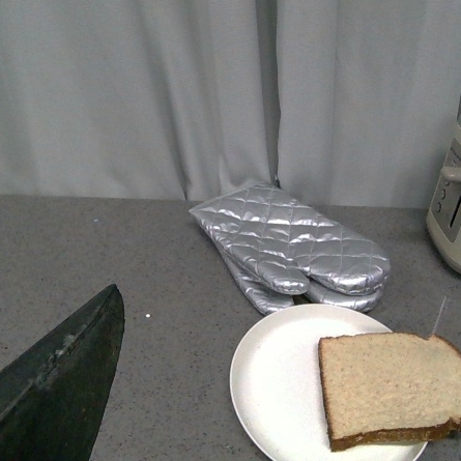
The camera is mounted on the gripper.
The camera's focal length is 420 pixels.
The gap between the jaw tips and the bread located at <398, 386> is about 32.3 centimetres.
